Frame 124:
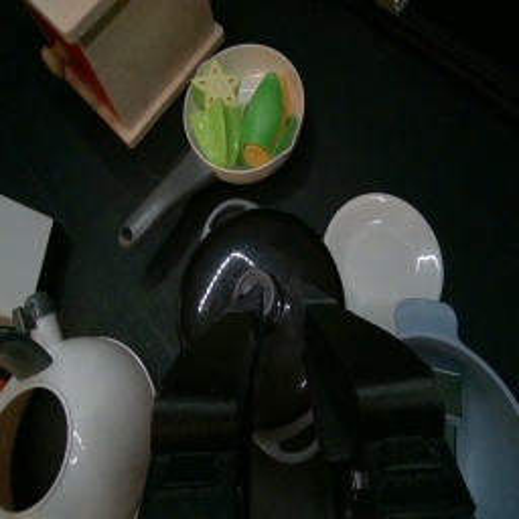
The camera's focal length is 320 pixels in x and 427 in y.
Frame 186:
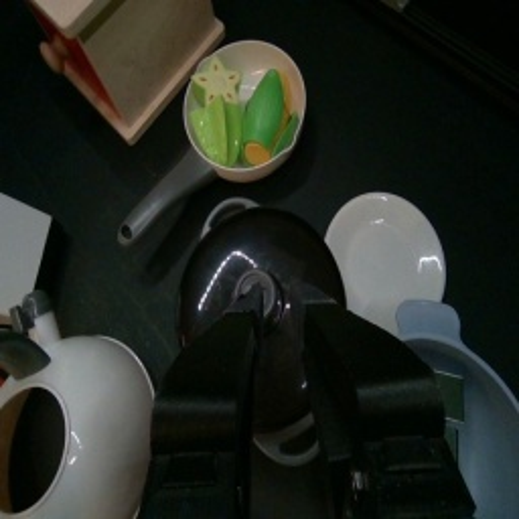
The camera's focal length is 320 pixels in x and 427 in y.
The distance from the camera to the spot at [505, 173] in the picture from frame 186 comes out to 27.6 cm.
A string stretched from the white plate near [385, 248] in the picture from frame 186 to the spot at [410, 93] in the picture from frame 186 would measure 13.1 cm.
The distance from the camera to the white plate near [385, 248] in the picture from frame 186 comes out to 26.6 cm.
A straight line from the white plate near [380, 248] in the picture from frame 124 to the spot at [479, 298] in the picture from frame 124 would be 8.0 cm long.
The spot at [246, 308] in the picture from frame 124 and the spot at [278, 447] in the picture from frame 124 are 11.1 cm apart.
